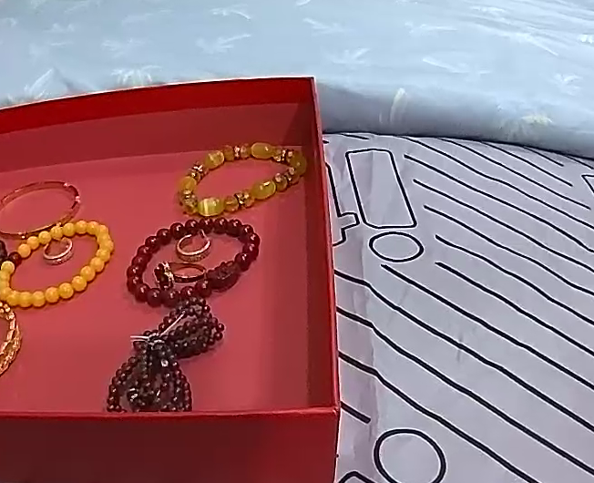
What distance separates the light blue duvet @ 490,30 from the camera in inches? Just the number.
18.2
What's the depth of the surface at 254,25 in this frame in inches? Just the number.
18.1
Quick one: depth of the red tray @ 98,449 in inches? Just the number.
6.1
